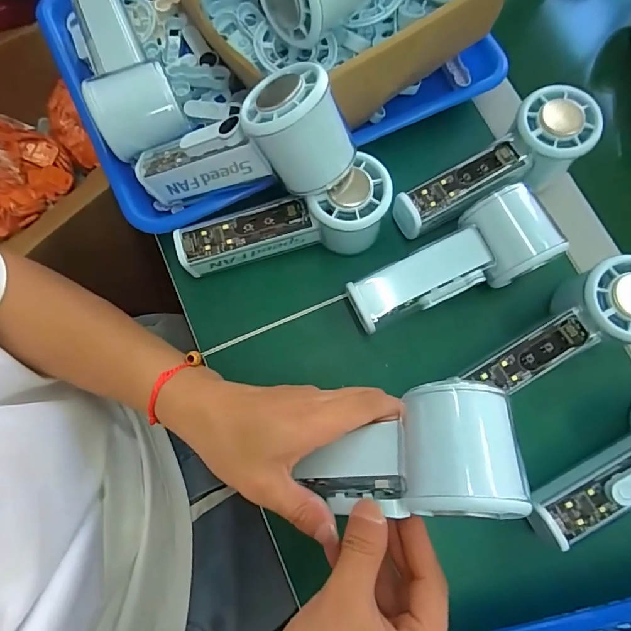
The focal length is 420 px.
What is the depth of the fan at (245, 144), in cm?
28.3
